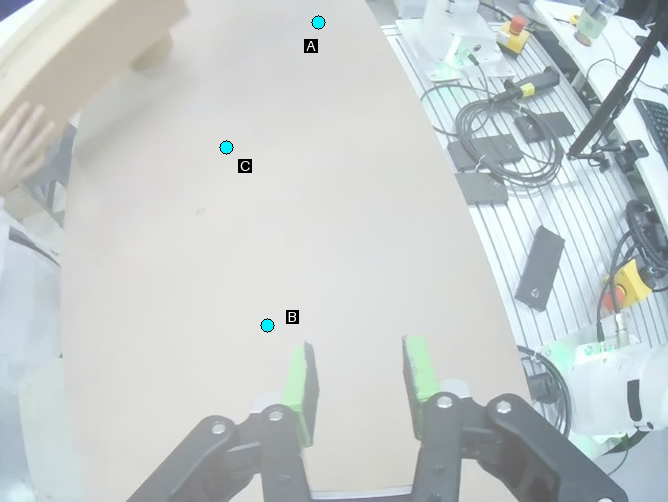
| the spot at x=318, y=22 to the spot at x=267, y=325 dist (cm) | 56.5 |
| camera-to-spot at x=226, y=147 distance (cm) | 52.8 |
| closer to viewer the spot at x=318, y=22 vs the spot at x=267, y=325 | spot at x=267, y=325 |
